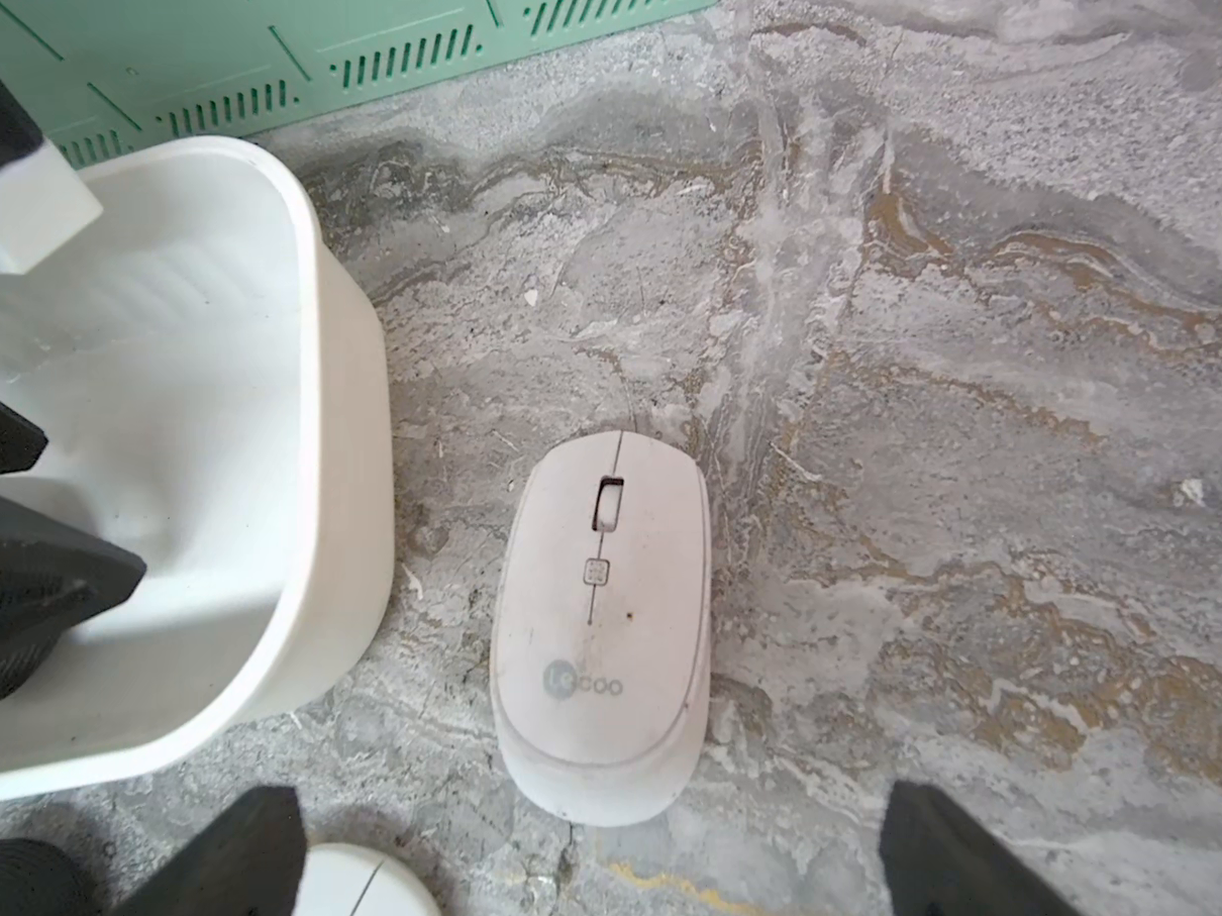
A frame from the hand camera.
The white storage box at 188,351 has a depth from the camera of 26.8 cm.
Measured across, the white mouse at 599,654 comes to 5.8 cm.
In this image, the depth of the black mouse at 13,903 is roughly 19.6 cm.
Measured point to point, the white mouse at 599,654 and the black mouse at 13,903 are 18.6 cm apart.
